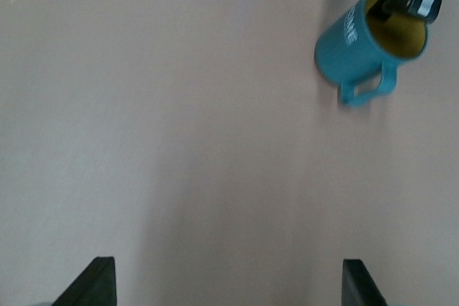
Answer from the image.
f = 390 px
Suppose you stand behind the camera facing the same way. Which shoulder, right or left, is the handle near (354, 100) farther from?
a. left
b. right
=> a
For the longest reach from an image edge to the cup, should the arm enter from the right or left edge?
a. left
b. right
=> a
Sorting the image centre and the cup by x descending, which comes first, the centre or the object?
a. the centre
b. the object
=> b
Suppose the gripper grabbed at its current spot and missed the handle; from the camera's view, was the handle to the right or left of the miss?
a. left
b. right
=> b
